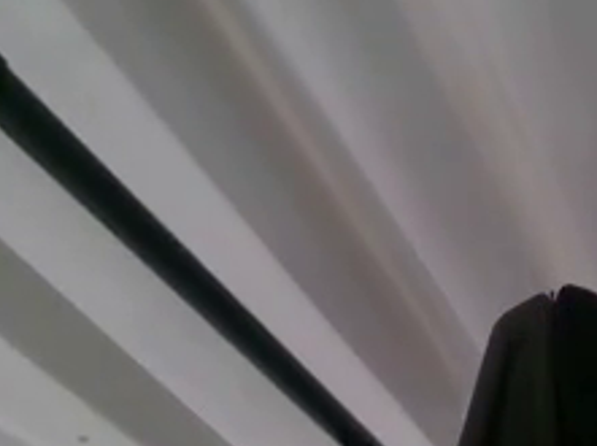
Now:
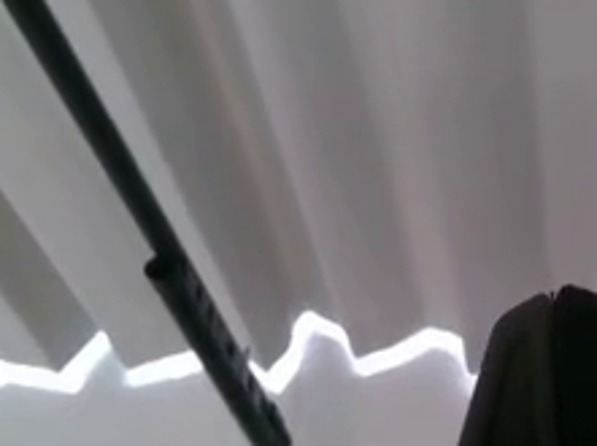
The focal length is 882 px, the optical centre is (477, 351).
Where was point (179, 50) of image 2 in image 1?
[296, 209]
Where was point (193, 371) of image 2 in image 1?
out of view
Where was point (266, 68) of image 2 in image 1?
[385, 201]
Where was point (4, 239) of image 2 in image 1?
[173, 428]
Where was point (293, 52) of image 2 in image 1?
[408, 178]
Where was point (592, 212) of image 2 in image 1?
out of view
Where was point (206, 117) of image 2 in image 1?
[337, 265]
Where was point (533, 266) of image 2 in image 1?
out of view
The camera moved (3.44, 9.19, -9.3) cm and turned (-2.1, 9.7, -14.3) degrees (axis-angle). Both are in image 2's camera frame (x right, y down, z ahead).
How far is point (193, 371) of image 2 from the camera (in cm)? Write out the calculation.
Match in image 1: out of view, so can't triangulate
Depth by eye ~ 148.1 cm
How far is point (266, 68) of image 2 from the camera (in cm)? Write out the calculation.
Match in image 1: (385, 201)
Lens distortion: small
With the camera's turn undone = (385, 201) rotated by (2.1, -9.7, 14.3) degrees = (276, 125)
Parallax in y = 125 - 68 = 57 px
Pixels from centre = 125 - 351 = -226 px
Depth = (focal length * move down - pixels from centre * move ahead) / parallax = (882 * 9.19 - (-226) * (-9.3)) / 57 = (8105.58 - 2101.8) / 57 = 6003.78 / 57 = 105.3 cm
